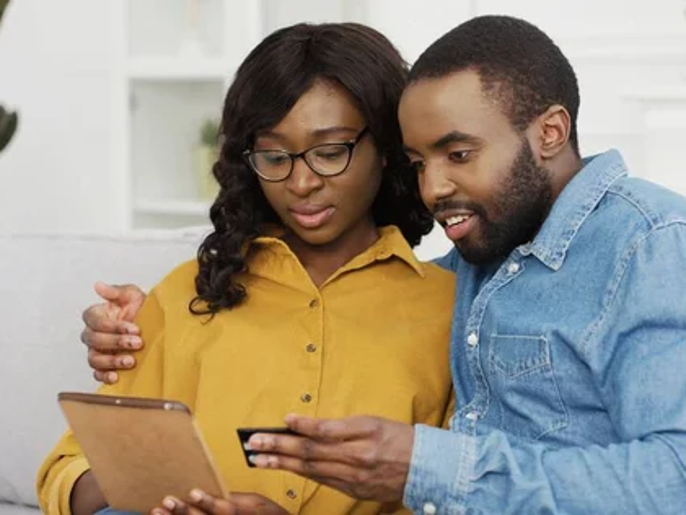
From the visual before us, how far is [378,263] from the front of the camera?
1881 millimetres

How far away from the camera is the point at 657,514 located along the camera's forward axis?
4.65 ft

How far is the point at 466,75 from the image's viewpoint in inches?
61.6

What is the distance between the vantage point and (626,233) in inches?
59.0

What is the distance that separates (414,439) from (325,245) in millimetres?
498

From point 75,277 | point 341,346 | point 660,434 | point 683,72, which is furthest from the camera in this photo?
point 683,72

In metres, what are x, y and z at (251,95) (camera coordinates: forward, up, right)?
(1.78, 0.19, -0.11)

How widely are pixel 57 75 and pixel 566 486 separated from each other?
330 centimetres

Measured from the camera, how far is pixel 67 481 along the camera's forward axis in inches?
72.0

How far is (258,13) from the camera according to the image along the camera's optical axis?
4.13 m

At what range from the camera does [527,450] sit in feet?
4.82

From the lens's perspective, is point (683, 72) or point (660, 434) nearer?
point (660, 434)

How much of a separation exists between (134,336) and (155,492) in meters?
0.31

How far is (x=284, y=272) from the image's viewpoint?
1863 mm

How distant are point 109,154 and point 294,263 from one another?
2.62 m

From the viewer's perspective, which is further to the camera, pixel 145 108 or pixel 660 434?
pixel 145 108

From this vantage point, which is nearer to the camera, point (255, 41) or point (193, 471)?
point (193, 471)

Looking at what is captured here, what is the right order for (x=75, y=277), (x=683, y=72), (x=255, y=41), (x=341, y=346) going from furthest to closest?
(x=255, y=41) → (x=683, y=72) → (x=75, y=277) → (x=341, y=346)

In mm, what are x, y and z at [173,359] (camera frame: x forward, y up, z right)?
(1838, -126, -209)

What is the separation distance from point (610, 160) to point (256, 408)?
20.6 inches

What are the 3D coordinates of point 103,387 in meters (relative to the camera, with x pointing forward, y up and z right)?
(1.90, -0.17, -0.31)

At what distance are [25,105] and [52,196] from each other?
0.95ft

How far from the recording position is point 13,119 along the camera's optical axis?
3.30 meters
